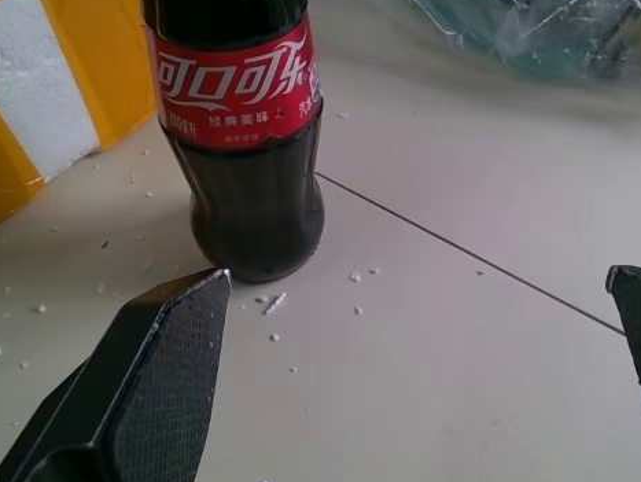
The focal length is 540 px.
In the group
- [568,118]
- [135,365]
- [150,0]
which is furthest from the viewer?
[568,118]

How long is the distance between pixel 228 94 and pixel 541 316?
15.3 cm

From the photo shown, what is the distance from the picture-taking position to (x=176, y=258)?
9.48 inches

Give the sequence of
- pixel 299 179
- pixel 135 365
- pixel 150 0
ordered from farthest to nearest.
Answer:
pixel 299 179, pixel 150 0, pixel 135 365

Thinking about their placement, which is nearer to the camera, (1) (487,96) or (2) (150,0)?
(2) (150,0)

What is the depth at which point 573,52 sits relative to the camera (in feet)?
1.005

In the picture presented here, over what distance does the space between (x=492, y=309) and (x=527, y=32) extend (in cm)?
17.6

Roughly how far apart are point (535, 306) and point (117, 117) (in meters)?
0.220

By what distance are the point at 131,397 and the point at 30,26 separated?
0.686 feet

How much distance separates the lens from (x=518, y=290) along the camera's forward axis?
23.1 cm

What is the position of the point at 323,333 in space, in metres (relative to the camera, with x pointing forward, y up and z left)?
(0.219, -0.037, -0.001)

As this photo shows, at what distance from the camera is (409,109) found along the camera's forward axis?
0.301m

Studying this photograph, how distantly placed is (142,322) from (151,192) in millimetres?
202

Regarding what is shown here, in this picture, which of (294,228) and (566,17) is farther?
(566,17)

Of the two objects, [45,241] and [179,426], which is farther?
[45,241]

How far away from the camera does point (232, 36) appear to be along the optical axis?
155 mm

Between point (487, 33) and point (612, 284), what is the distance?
257mm

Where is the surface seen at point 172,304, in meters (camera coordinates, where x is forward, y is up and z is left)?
(0.078, -0.009, 0.021)

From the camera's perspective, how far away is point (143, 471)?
0.209 ft

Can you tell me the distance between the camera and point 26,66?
0.226 m

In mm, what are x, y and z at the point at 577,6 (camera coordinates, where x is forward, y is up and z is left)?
(294, 129, -141)

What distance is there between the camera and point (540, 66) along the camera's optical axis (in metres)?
0.315

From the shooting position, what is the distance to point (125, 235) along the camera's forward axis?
0.248 m
